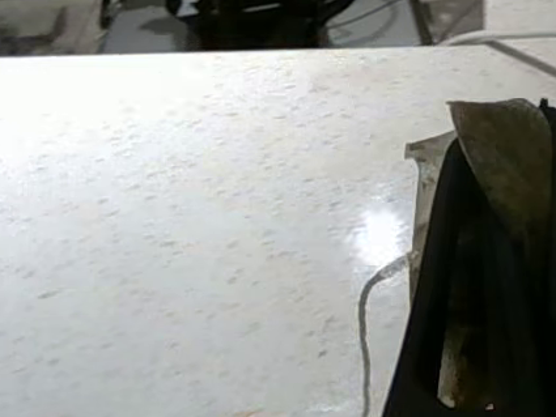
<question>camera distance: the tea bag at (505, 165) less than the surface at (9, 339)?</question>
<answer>Yes</answer>
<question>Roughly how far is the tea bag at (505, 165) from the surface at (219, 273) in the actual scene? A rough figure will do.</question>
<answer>37 centimeters</answer>
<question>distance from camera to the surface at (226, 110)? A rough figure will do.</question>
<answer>54 centimeters</answer>
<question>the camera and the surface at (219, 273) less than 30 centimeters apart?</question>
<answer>No</answer>
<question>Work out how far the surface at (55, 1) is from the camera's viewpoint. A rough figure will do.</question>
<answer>205 centimeters</answer>
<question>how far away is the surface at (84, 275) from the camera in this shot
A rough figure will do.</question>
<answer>48 centimeters</answer>
